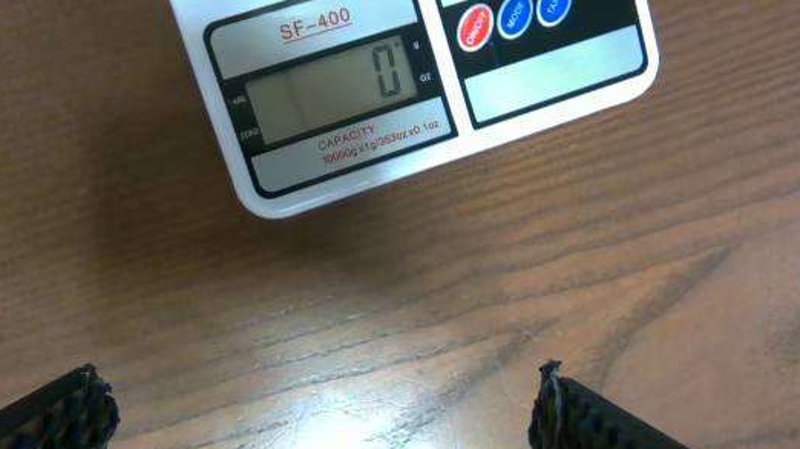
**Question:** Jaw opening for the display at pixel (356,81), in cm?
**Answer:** 2.0 cm

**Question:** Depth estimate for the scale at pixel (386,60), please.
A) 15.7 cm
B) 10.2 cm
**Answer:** A

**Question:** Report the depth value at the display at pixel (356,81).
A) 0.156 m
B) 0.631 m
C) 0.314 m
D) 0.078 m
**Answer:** A

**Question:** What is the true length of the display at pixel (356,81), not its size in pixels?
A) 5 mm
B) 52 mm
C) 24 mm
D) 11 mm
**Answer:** B

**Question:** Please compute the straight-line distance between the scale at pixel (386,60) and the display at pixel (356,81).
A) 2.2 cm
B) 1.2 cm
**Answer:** B

